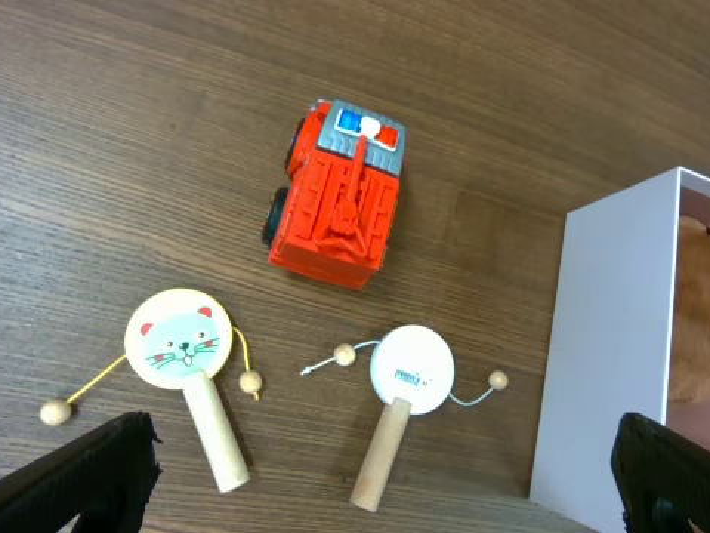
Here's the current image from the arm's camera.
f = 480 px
How far does pixel (621, 364) lie from the point of view of this shot in mm? Leave out the unit.
245
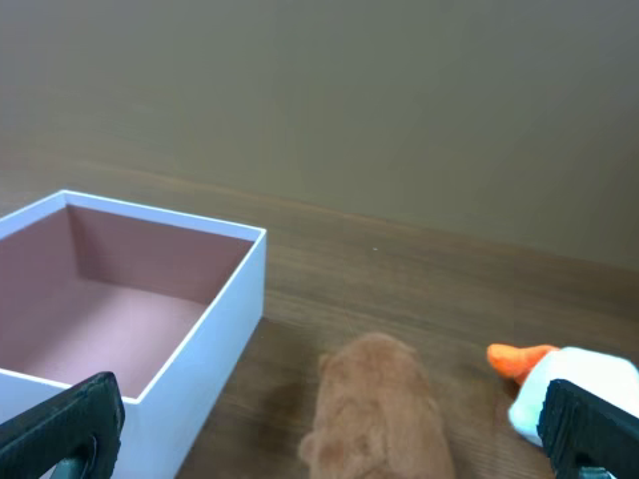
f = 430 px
How far does pixel (310, 450) lie from the point of view of this shot in mm? Leave out the unit.
286
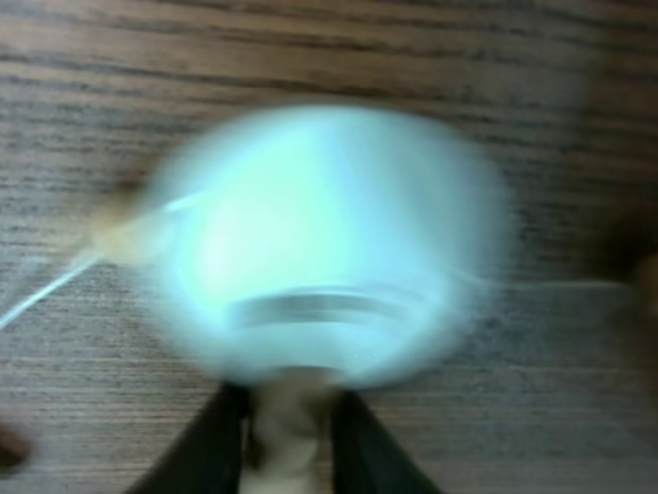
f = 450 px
How far does pixel (84, 297) lie from the point of view of this shot in mm? Leave out the unit.
77
